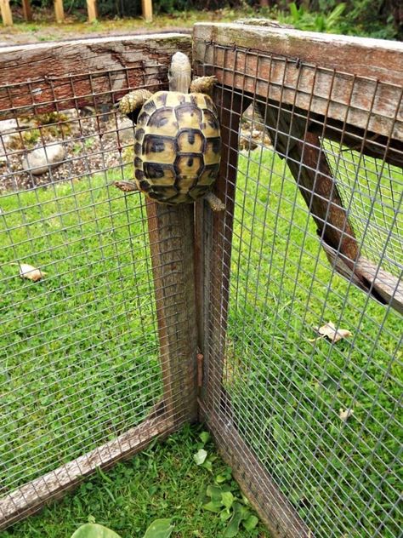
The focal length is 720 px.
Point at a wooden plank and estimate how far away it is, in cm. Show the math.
Pixel: (218, 248)
Endpoints: (211, 409), (229, 93)
Apparent span = sqrt((229 - 211)**2 + (409 - 93)**2) = 317 px
Actual span ~ 44.5 cm
Depth = focal length * actual span / apparent span = 720 * 44.5 / 317 = 101.1 cm
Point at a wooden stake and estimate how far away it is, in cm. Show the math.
Pixel: (176, 306)
Endpoints: (169, 207), (181, 423)
Apparent span = sqrt((181 - 169)**2 + (423 - 207)**2) = 216 px
Actual span ~ 31.6 cm
Depth = focal length * actual span / apparent span = 720 * 31.6 / 216 = 105.3 cm
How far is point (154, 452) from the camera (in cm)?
115.6
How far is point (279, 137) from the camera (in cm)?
83.4
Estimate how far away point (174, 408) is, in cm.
116.1
